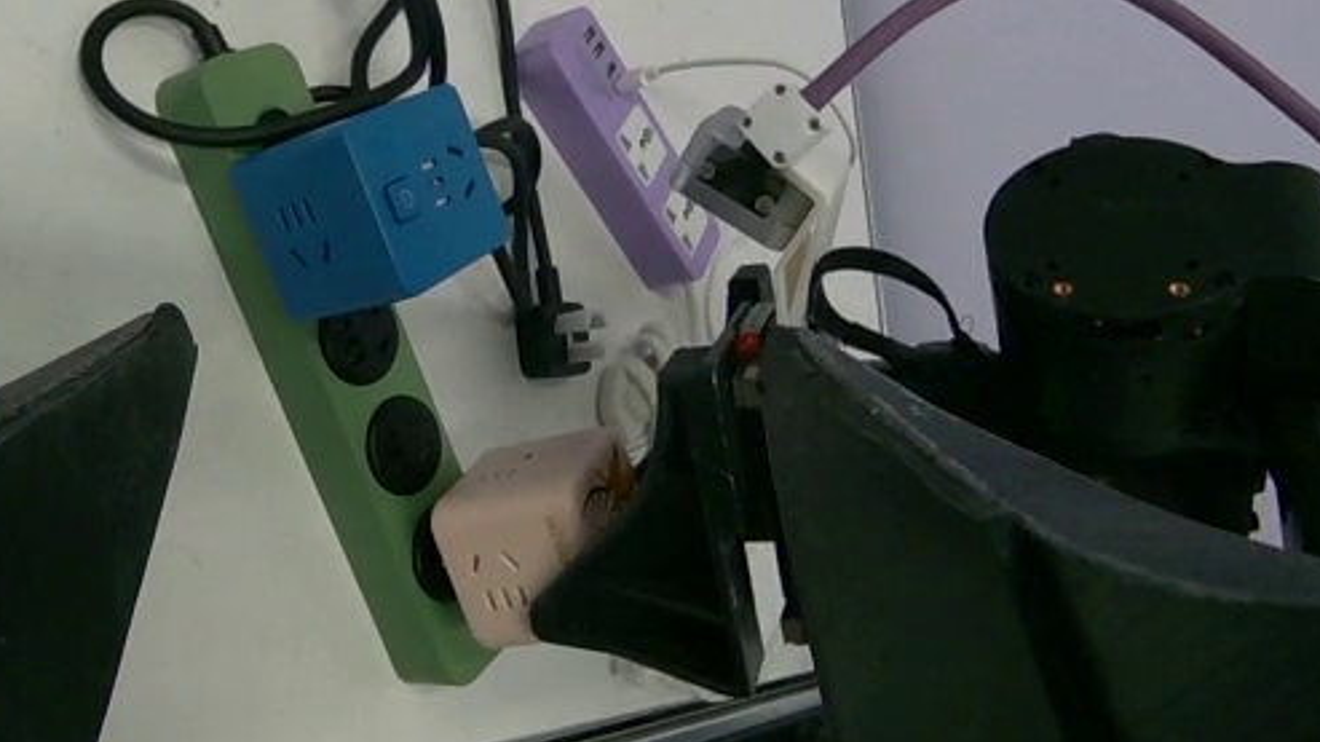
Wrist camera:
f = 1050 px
Does a leftward nudge carry the green power strip toward the centre or away from the centre of the image? Answer: Away from the centre
Pushed sideways the short way to the frame's border, which border does the green power strip hit, left or right? Answer: Left
